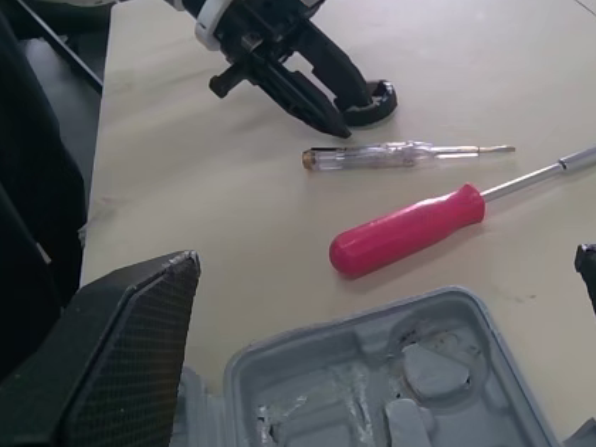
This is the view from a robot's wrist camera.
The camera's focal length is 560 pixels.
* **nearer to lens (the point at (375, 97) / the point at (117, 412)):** point at (117, 412)
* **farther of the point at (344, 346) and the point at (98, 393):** point at (344, 346)
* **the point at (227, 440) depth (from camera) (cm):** 24.3
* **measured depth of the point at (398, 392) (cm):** 25.2
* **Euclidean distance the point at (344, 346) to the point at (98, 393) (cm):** 21.4
